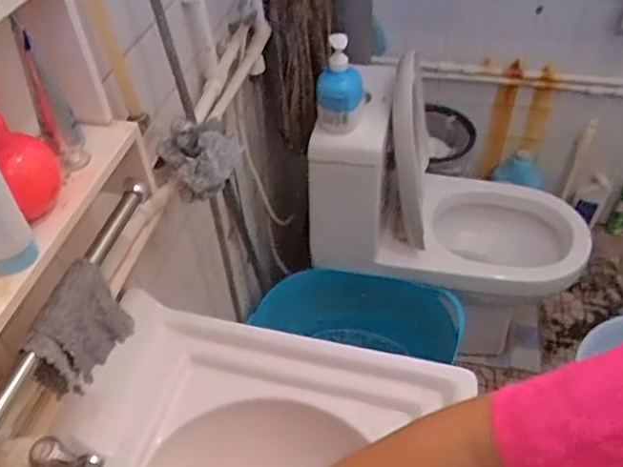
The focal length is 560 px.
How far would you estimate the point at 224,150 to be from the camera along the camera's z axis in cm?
70.5

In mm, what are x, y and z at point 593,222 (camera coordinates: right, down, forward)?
(958, -37, 1978)

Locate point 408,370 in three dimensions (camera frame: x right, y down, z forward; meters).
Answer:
(0.122, 0.172, 0.715)

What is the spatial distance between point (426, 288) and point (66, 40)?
110.4 cm

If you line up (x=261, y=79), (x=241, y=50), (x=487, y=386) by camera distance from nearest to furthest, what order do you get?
(x=241, y=50), (x=261, y=79), (x=487, y=386)

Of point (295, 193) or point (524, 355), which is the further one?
point (524, 355)

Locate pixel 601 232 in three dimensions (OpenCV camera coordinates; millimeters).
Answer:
(993, -5, 1998)

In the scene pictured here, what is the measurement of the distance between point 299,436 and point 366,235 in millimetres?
708

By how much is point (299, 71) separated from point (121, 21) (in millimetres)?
547

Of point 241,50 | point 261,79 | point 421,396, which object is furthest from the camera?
point 261,79

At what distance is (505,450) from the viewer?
0.310 m

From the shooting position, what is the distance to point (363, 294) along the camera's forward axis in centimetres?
148.8

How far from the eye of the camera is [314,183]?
1244mm

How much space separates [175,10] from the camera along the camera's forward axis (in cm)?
84.3

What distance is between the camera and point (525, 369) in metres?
1.689

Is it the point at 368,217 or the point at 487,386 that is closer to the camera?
the point at 368,217

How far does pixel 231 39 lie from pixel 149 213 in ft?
1.540

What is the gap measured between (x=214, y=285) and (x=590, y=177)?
59.61 inches

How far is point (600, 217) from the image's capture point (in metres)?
1.992

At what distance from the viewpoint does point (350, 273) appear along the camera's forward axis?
1.429 metres

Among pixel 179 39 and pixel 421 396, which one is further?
pixel 179 39

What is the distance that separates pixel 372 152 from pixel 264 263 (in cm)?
40.1

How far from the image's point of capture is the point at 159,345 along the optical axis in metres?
0.748
